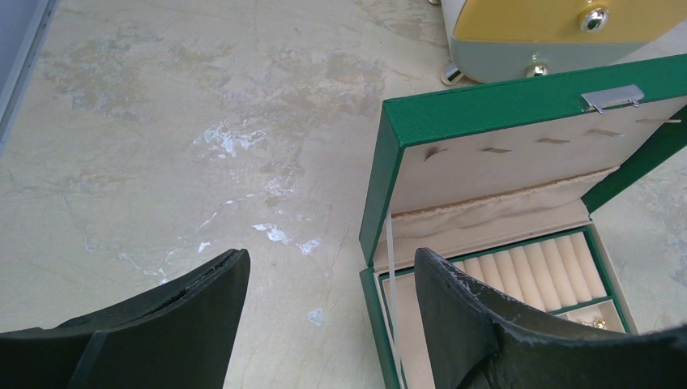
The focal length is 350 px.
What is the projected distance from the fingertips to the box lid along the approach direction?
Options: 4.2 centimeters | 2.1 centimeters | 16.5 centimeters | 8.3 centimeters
8.3 centimeters

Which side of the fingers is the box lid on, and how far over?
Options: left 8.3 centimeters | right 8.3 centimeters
right 8.3 centimeters

